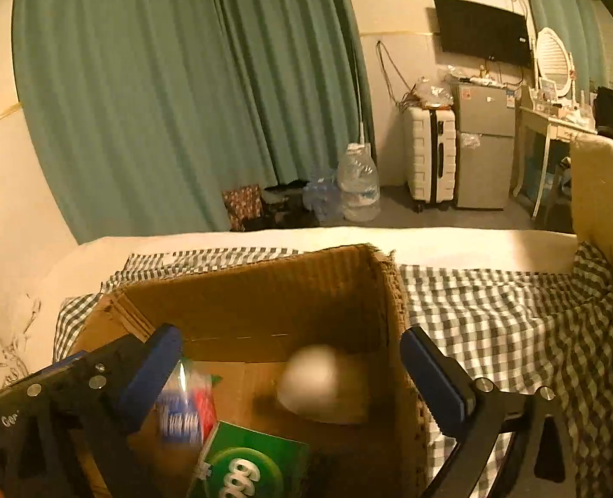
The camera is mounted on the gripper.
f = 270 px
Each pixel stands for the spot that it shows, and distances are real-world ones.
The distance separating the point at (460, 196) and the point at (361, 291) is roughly 63 inches.
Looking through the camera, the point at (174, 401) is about 7 inches away.
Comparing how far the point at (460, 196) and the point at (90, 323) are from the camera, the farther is the point at (460, 196).
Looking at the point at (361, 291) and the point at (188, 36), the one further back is the point at (188, 36).
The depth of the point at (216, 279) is 8 inches.
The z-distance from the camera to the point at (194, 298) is 9 inches.
